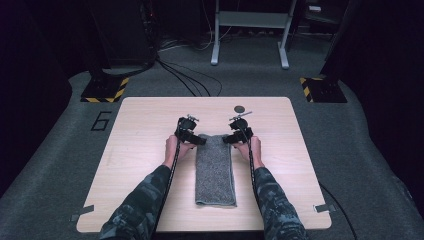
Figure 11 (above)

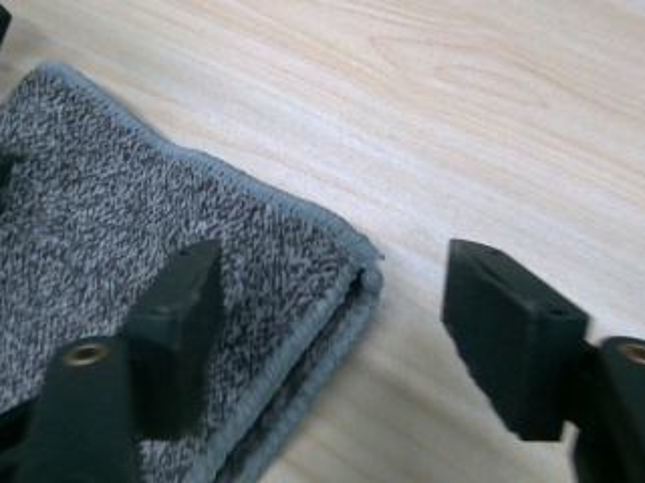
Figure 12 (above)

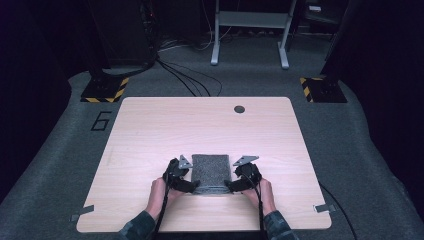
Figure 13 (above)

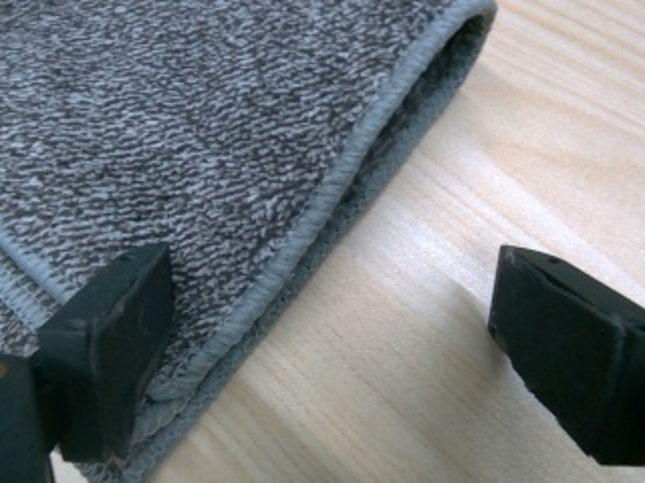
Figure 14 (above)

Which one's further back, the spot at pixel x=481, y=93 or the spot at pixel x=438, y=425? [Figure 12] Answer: spot at pixel x=481, y=93
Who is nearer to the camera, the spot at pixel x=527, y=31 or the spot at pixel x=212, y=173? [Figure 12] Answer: spot at pixel x=212, y=173
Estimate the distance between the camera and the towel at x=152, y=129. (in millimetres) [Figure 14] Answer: 93
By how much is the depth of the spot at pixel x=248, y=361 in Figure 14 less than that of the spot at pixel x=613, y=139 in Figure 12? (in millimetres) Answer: 37
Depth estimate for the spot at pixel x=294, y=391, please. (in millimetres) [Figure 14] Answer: 100
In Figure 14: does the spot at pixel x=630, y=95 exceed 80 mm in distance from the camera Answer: Yep.
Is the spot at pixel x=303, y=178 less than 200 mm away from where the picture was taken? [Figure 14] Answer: Yep.
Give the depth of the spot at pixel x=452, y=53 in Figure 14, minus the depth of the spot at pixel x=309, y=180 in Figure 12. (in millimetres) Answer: -31
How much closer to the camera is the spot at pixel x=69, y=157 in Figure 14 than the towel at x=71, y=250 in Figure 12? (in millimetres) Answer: 37
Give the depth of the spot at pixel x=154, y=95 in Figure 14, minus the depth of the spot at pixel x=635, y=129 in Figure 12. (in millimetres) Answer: -45
